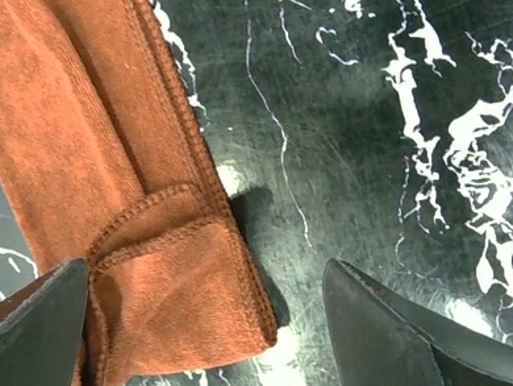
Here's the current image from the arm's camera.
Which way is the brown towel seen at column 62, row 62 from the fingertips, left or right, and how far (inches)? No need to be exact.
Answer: 3 in left, roughly.
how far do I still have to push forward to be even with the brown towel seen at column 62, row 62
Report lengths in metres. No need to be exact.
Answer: The brown towel seen at column 62, row 62: 0.14 m.
